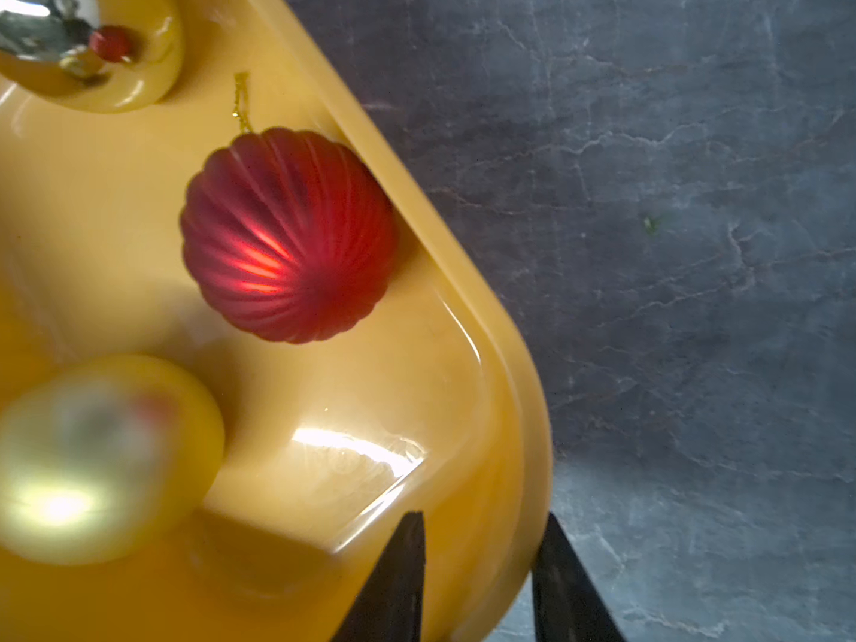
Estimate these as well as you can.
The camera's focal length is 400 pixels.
To drag a cursor across this photo from the shiny ornament at pixel column 102, row 453 to the red bauble at pixel column 289, row 218, which way would you move the mouse, left or right?
right
Which of the red bauble at pixel column 289, row 218 or the shiny ornament at pixel column 102, row 453 sits with a smaller gap to the image's lower border?
the shiny ornament
Suppose the red bauble at pixel column 289, row 218 is dragged straight away from the shiny ornament at pixel column 102, row 453. Which way does it move in the camera's view, right or left?
right
